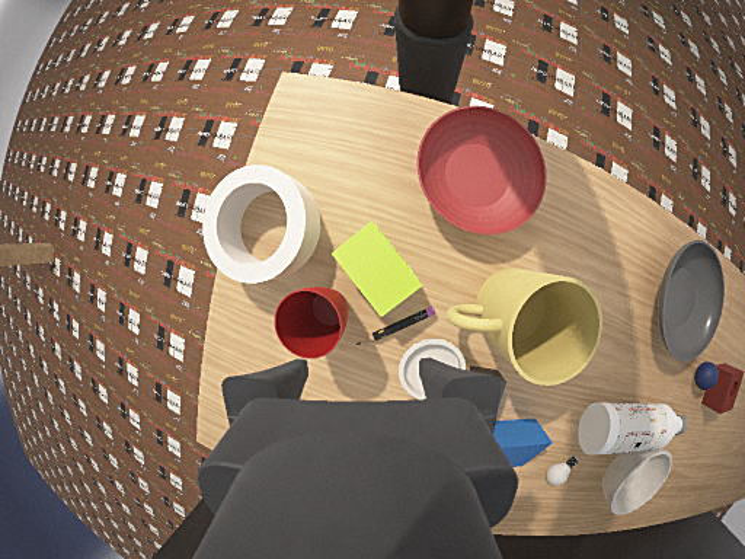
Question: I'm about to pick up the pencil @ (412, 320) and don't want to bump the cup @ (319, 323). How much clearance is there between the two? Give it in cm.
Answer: 2.6 centimetres.

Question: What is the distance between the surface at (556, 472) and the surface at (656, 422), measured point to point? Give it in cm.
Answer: 14.1 centimetres.

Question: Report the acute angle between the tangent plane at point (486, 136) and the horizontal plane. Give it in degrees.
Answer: 32 degrees.

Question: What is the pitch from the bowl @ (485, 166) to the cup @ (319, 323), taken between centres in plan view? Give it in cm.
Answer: 19.8 centimetres.

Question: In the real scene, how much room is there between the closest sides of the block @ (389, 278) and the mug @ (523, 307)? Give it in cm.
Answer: 3.0 centimetres.

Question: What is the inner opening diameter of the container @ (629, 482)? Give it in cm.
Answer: 10.7 centimetres.

